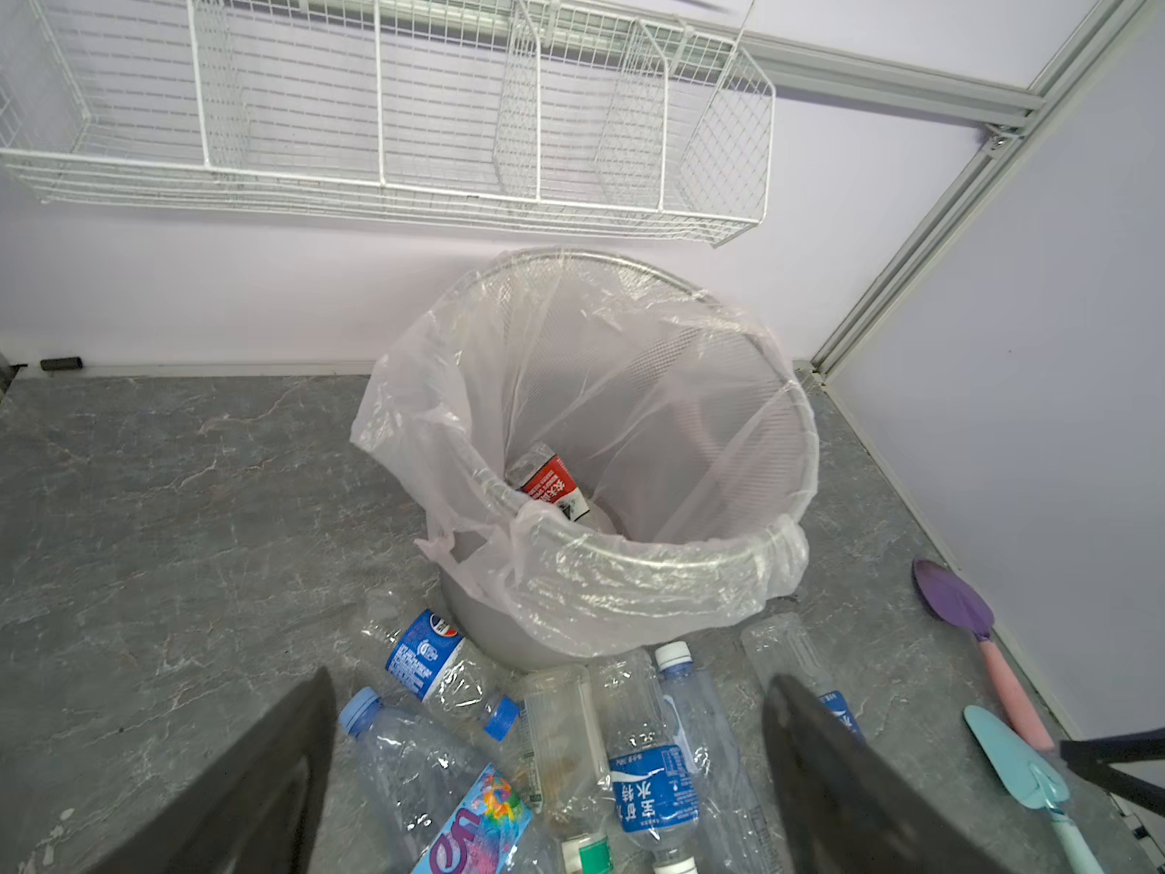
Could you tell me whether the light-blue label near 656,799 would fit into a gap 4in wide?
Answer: yep
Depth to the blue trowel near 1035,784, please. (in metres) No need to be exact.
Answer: 0.48m
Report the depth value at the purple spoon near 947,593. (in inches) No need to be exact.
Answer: 24in
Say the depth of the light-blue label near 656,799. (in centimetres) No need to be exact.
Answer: 37cm
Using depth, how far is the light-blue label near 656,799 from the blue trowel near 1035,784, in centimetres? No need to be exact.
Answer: 41cm
